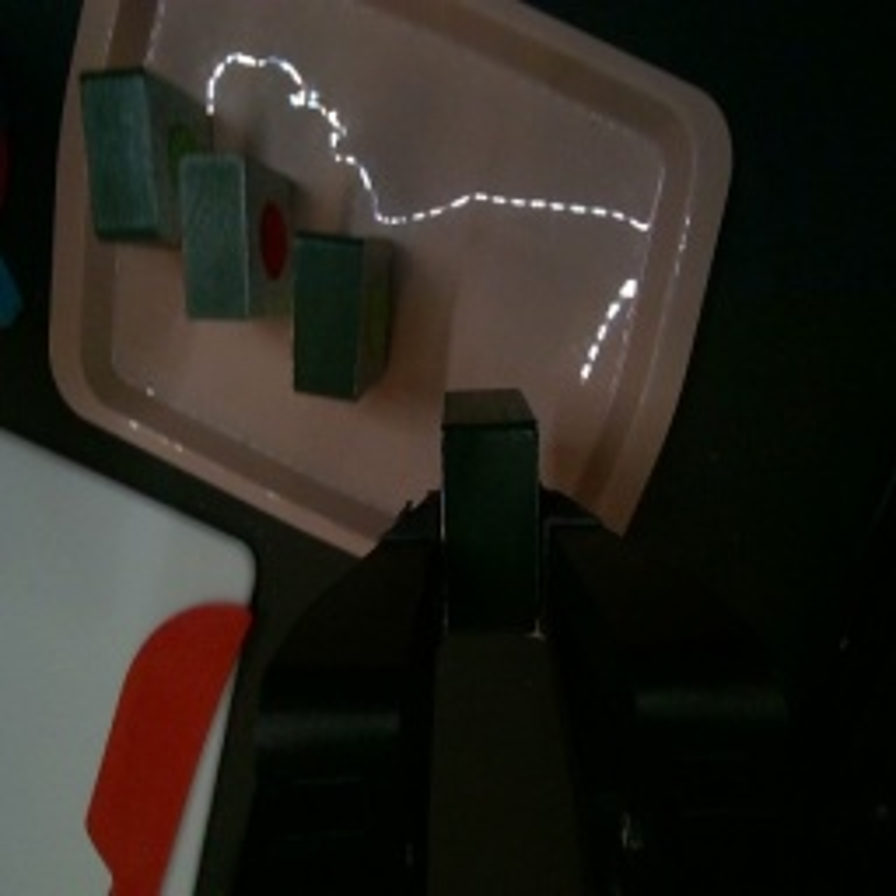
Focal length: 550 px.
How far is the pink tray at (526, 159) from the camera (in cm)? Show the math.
True span ≈ 23.3 cm
Opposite edges: (54, 276), (705, 276)
Span in pixels = 705 - 54 = 651 px
Depth = focal length * true span / span in pixels = 550 * 23.3 / 651 = 19.7 cm
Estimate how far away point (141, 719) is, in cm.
23.5
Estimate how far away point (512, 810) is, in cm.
22.0
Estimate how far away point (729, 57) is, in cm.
17.4
